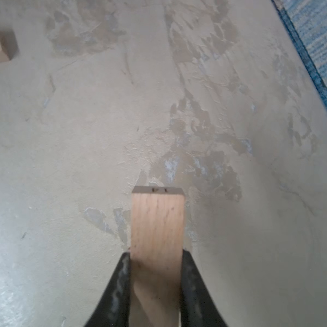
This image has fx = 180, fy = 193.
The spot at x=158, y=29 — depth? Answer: 21.7 cm
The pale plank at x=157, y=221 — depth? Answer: 8.7 cm
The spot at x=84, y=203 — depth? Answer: 17.4 cm
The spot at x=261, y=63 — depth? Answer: 25.2 cm
